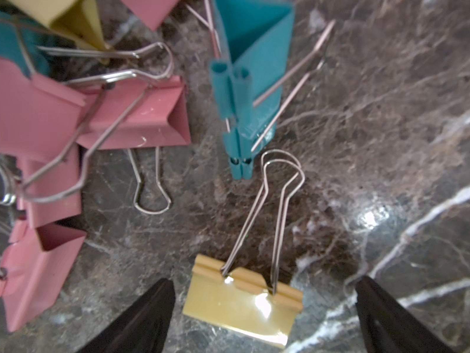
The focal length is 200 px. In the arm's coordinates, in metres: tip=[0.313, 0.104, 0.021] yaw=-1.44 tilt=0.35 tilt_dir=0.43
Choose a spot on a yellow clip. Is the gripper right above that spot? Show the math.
Yellow clip: pixel (241, 302)
Going straight down, the gripper lands at: (263, 289)
Error right in the picture ≈ -0.009 m
Error up in the picture ≈ -0.001 m
Picture right, in the arm's axes = (cos(yaw), sin(yaw)) = (cos(-1.44), sin(-1.44)) = (0.130, -0.991)
Picture up, in the arm's axes = (-sin(yaw), cos(yaw)) = (0.991, 0.130)
Move = error right × picture right + error up × picture up = -0.009 × (0.130, -0.991) + (-0.001) × (0.991, 0.130) = (-0.002, 0.009) m
Goal = tip + move = (0.313, 0.104) + (-0.002, 0.009) = (0.311, 0.113) m
Length of the move = √((-0.002)² + 0.009²) = 0.009 m
Lined up (within 0.02 m)? 0.009 < 0.02, so yes
